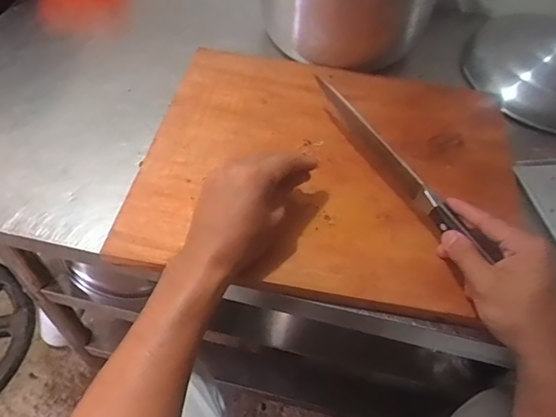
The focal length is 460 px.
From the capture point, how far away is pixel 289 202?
0.48 metres

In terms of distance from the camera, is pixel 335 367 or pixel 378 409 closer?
pixel 335 367

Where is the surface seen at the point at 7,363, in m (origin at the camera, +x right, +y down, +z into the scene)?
(-0.677, 0.388, 1.158)

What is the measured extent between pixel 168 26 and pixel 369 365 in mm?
624

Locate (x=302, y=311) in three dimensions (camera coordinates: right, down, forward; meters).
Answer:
(0.026, 0.110, 0.492)

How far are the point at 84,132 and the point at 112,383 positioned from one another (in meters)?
0.33

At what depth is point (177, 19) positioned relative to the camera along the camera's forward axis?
737 millimetres

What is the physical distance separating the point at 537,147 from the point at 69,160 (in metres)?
0.59

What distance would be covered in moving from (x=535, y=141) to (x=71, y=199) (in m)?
0.58

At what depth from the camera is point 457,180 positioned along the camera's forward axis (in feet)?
1.75

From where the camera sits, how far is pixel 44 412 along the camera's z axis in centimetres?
109.5

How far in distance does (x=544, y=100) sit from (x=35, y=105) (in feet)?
2.23

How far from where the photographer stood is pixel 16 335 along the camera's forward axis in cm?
119.8

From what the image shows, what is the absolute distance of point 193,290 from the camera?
378mm

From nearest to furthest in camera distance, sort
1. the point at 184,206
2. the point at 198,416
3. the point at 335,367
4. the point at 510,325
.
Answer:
the point at 510,325 < the point at 184,206 < the point at 198,416 < the point at 335,367

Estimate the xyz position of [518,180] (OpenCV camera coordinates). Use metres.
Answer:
(0.293, -0.034, 0.565)

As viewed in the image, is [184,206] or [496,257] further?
[184,206]

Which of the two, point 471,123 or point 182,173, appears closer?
point 182,173

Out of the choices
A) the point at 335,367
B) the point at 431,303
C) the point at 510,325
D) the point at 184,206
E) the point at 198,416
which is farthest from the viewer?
the point at 335,367

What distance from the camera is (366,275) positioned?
44.6cm

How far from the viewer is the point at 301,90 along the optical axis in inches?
23.51

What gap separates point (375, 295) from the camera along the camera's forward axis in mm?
434

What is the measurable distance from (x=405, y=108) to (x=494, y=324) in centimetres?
29.3
